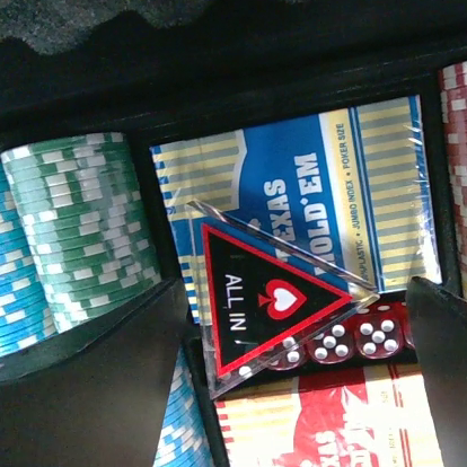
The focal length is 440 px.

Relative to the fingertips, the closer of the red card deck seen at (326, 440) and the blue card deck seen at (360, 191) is the blue card deck.
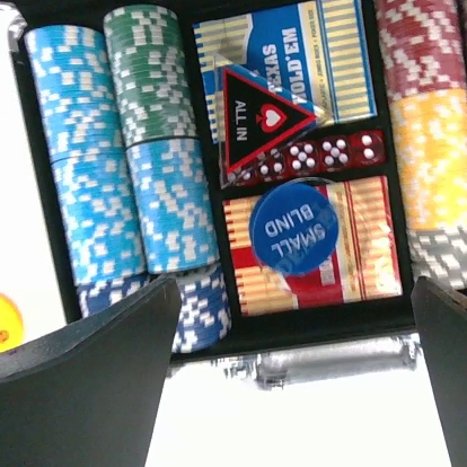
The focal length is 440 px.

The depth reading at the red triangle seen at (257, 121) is 23.1 cm.
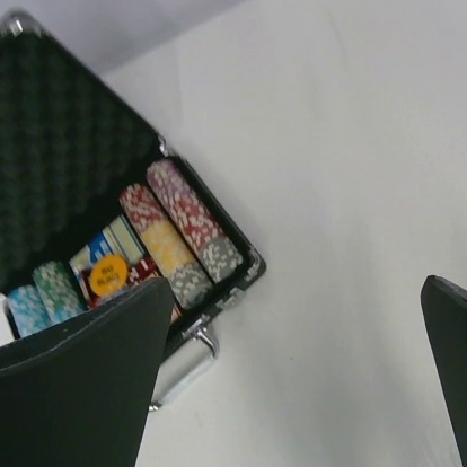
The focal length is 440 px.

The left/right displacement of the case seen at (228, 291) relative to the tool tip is 7.0 cm to the left.
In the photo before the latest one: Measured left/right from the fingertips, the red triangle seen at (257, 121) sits 2.0 cm to the left.
